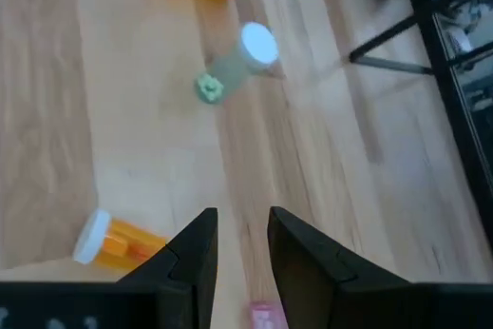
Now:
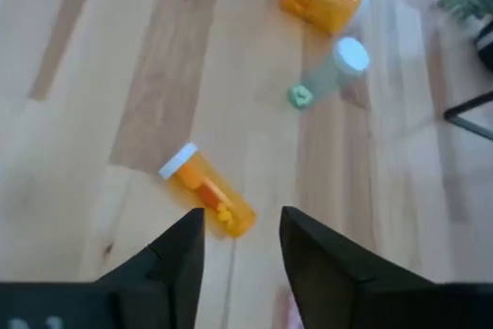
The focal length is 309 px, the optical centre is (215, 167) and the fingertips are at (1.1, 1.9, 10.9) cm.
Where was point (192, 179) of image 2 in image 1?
[117, 246]
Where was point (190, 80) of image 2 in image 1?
[74, 112]
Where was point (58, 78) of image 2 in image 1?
out of view
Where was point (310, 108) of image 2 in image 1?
[224, 100]
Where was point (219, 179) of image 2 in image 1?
[148, 231]
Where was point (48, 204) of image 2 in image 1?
out of view
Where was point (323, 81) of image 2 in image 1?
[232, 68]
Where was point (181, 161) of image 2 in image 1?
[98, 237]
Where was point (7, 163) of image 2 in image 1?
out of view
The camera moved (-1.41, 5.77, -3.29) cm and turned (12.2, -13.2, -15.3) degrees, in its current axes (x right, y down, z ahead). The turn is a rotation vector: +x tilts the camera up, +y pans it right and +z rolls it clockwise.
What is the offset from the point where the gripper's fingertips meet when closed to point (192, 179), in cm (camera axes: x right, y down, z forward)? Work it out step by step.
In image 1: (117, 246)
Lens distortion: small
With the camera's turn undone = (117, 246) rotated by (-12.2, 13.2, 15.3) degrees = (160, 293)
Disparity in y = 293 - 179 = 114 px
Pixels from centre = 293 - 167 = 126 px
Depth = (focal length · move down - pixels from centre · move ahead) / disparity = (309 · 5.77 - 126 · (-3.29)) / 114 = (1782.93 - (-414.54)) / 114 = 2197.47 / 114 = 19.3 cm
Right of the camera = (x - centre x) · depth / focal length = (192 - 215) · 19.3 / 309 = -1.4 cm
Down from the camera = (y - centre y) · depth / focal length = (179 - 167) · 19.3 / 309 = 0.7 cm
From the fingertips = (right, down, depth) - fingertips = (-1.4, 0.7, 19.3) - (1.1, 1.9, 10.9) = (-2.5, -1.2, 8.4) cm
Is that point where the fingertips would close? no
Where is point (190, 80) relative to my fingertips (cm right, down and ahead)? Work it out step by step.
In image 1: (74, 112)
Lens distortion: small
With the camera's turn undone = (74, 112) rotated by (-12.2, 13.2, 15.3) degrees = (164, 156)
Disparity in y = 156 - 80 = 76 px
Pixels from centre = 156 - 167 = -11 px
Depth = (focal length · move down - pixels from centre · move ahead) / disparity = (309 · 5.77 - (-11) · (-3.29)) / 76 = (1782.93 - 36.19) / 76 = 1746.74 / 76 = 23.0 cm
Right of the camera = (x - centre x) · depth / focal length = (190 - 215) · 23.0 / 309 = -1.9 cm
Down from the camera = (y - centre y) · depth / focal length = (80 - 167) · 23.0 / 309 = -6.5 cm
From the fingertips = (right, down, depth) - fingertips = (-1.9, -6.5, 23.0) - (1.1, 1.9, 10.9) = (-3.0, -8.4, 12.1) cm
Is that point where the fingertips would close? no
